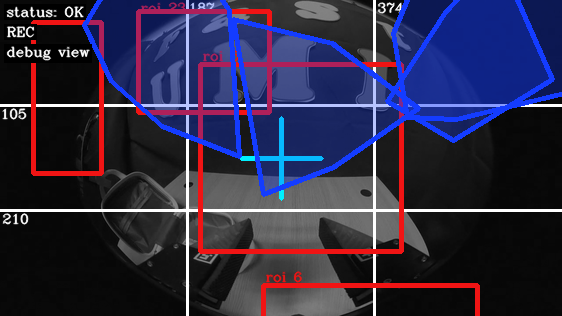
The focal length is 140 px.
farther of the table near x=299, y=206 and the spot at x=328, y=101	the table near x=299, y=206
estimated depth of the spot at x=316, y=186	59.7 centimetres
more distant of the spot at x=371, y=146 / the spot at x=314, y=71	the spot at x=371, y=146
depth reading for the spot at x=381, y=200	47.2 centimetres
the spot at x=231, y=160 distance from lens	61.1 centimetres
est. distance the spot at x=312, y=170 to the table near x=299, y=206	20.9 centimetres
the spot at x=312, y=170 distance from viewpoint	62.9 centimetres
